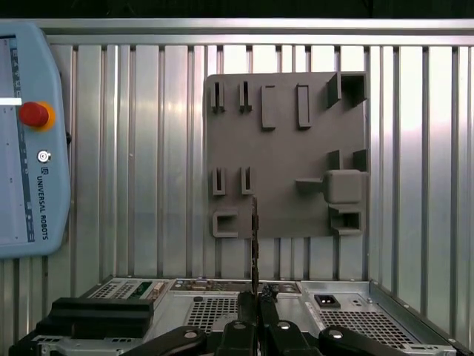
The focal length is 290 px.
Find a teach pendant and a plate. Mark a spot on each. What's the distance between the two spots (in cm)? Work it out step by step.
Teach pendant: at (29, 142), depth ≈ 36.1 cm
Plate: at (285, 156), depth ≈ 38.7 cm
Gap in the image plane ≈ 32.2 cm
Depth gap = 38.7 - 36.1 = 2.6 cm
Distance = √(gap in the image plane² + depth gap²) = √(32.2² + 2.6²) = 32.3 cm
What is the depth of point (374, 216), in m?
0.390
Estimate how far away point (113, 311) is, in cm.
25.7
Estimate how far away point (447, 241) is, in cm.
38.8
